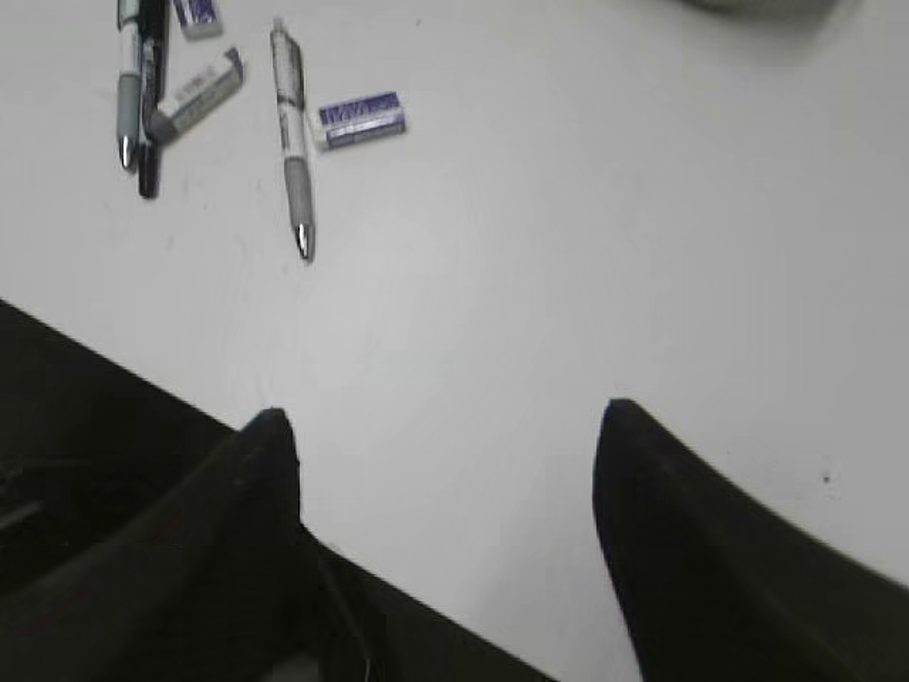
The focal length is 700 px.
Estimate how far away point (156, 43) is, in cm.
37.4
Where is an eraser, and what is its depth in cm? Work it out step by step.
Location: (345, 124)
Edge pixels: (312, 131), (402, 110)
Size in the image = sqrt((402 - 312)^2 + (131 - 110)^2) = 92 px
Actual size ≈ 4.7 cm
Depth = focal length * actual size / size in the image = 700 * 4.7 / 92 = 35.8 cm
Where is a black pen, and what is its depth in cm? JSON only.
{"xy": [156, 24], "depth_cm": 37.7}
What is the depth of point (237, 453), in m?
0.098
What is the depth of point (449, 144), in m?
0.365
